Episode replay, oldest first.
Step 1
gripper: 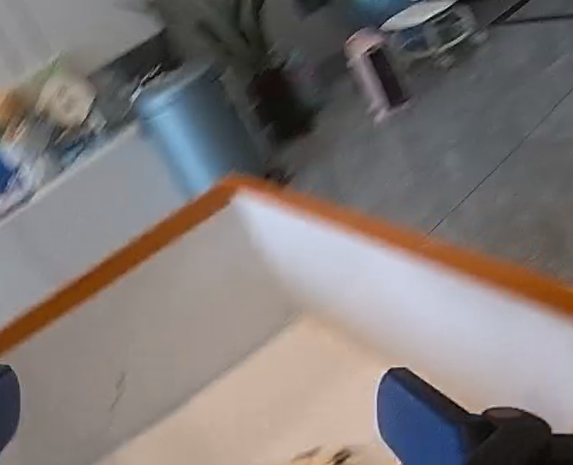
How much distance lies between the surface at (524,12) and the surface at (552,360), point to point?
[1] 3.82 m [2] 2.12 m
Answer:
[2]
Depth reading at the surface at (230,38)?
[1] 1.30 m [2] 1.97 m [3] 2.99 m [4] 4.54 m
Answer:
[2]
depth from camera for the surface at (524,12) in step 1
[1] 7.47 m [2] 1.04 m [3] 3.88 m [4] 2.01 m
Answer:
[4]
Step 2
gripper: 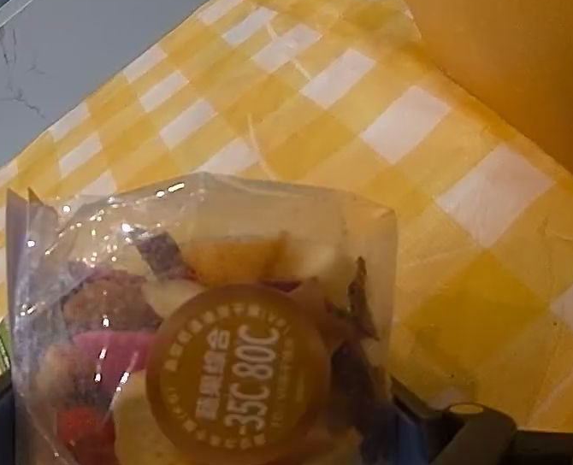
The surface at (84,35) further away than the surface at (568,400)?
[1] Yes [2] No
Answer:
[1]
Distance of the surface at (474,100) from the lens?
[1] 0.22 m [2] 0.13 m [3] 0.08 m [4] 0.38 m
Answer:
[1]
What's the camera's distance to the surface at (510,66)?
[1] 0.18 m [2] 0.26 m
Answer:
[1]
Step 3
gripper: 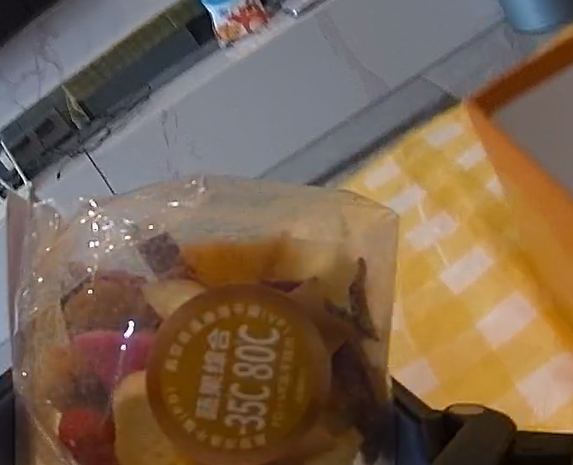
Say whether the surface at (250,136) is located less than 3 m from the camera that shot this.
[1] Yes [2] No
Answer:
[1]
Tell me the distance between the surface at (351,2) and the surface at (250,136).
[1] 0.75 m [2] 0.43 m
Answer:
[2]
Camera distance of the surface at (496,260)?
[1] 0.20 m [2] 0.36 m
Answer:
[2]
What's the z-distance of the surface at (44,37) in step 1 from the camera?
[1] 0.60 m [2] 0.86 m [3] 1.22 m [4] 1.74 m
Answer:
[4]
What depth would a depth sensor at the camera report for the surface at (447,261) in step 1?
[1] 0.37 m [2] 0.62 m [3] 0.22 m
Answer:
[3]
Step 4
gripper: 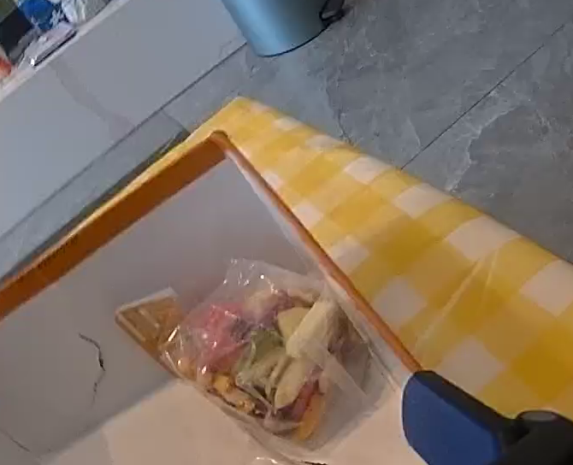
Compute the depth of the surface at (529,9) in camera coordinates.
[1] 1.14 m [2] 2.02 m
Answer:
[1]
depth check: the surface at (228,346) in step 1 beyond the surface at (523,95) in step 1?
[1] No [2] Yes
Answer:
[1]
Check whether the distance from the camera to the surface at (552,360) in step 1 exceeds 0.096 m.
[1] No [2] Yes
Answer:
[2]
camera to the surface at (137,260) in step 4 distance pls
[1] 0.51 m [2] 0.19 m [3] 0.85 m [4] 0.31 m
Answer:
[4]
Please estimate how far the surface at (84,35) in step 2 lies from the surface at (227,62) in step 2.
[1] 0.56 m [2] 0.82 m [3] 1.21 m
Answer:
[3]
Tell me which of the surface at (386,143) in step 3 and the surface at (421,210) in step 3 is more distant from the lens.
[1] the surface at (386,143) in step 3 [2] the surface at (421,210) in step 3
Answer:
[1]
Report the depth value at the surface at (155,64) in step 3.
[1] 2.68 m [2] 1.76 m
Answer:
[2]
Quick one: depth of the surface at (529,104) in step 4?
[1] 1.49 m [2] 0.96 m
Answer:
[2]
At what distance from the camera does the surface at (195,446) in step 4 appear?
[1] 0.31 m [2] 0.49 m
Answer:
[1]
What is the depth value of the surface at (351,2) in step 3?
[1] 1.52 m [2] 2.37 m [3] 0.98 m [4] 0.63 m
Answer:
[1]
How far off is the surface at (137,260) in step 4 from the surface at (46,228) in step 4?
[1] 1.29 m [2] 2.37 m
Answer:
[1]
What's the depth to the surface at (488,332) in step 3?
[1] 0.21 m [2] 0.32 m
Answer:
[2]
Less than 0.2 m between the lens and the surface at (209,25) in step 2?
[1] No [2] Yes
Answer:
[1]
